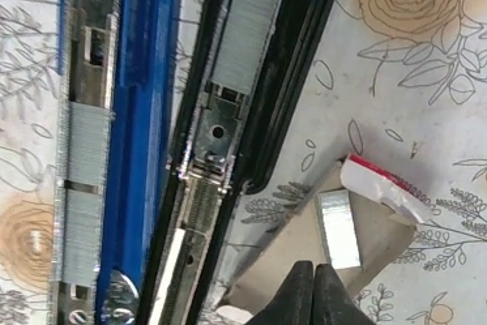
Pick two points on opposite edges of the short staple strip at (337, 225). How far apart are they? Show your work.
Actual span ≈ 3.1 cm
Edges: (332, 190), (345, 269)
Span in the image = √((345 − 332)² + (269 − 190)²) = 80 px
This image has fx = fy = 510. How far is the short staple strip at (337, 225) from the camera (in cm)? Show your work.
Distance = focal length × actual span ÷ span in the image = 510 × 3.1 ÷ 80 = 19.8 cm
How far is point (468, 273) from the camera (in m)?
0.20
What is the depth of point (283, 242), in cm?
19.7
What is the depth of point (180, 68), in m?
0.18
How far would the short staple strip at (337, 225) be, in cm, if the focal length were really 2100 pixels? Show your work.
Distance = focal length × actual span ÷ span in the image = 2100 × 3.1 ÷ 80 = 81.4 cm
